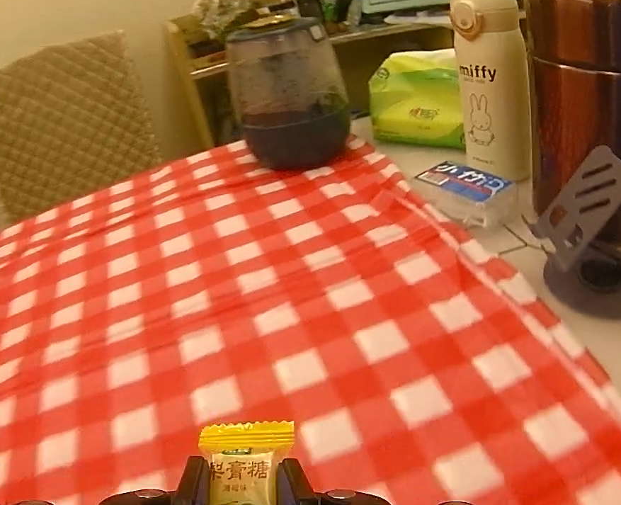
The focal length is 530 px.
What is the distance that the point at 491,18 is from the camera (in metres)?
0.410

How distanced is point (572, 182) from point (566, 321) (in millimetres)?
97

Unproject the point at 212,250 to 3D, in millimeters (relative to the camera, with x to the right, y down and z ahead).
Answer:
(-88, -3, 473)

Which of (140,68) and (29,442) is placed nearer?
(29,442)

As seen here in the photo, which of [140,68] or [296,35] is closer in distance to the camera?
[296,35]

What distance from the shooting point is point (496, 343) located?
31.3 centimetres

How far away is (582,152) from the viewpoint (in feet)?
1.217

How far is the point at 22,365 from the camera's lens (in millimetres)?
375

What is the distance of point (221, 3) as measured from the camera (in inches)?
45.33

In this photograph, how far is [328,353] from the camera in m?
0.331

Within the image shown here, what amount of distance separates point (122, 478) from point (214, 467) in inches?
6.94

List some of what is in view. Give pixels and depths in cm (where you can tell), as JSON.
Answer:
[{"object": "green tissue pack", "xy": [418, 103], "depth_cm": 58.3}, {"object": "small blue-labelled box", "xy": [467, 188], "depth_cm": 43.2}, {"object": "brown steel flask", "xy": [597, 103], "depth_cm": 34.3}, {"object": "yellow candy", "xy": [246, 486], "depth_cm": 12.8}, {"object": "dark glass jar", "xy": [290, 95]}, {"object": "grey phone stand", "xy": [590, 237], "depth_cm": 30.3}]

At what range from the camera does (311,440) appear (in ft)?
0.905

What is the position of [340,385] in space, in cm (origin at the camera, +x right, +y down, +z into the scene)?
(1.9, 7.8, 30.8)

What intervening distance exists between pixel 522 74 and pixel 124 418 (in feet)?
1.430

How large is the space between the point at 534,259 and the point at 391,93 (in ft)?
0.961

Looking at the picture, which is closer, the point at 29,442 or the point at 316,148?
the point at 29,442

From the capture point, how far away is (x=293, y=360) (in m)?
0.331
